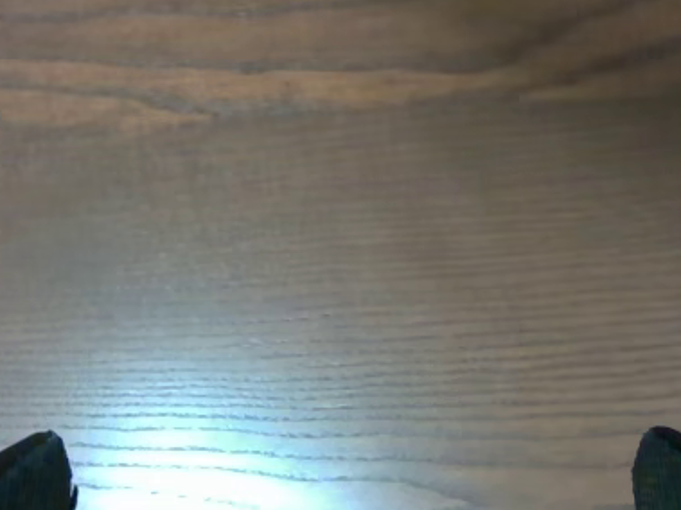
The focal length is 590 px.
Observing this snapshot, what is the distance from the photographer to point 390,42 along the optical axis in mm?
261

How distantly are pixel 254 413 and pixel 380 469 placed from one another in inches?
2.46

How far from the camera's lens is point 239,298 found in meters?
0.266

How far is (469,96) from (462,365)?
12.0 centimetres

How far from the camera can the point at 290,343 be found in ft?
0.869

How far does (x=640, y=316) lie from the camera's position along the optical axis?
254 millimetres

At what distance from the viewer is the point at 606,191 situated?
255 millimetres

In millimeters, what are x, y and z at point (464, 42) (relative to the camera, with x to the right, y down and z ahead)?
(55, -94, 259)

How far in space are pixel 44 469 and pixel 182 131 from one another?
0.203m

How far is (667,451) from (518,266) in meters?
0.176

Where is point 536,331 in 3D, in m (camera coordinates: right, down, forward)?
(0.087, 0.034, 0.257)

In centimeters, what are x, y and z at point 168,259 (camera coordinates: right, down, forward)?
(-7.9, 0.2, 26.9)

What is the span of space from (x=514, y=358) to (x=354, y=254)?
85 millimetres

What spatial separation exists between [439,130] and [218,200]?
104 millimetres

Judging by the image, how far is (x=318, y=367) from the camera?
0.264 metres

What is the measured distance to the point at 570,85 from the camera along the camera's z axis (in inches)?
10.08

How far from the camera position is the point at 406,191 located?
0.261 meters

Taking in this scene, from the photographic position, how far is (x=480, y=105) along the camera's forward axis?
25.9 cm
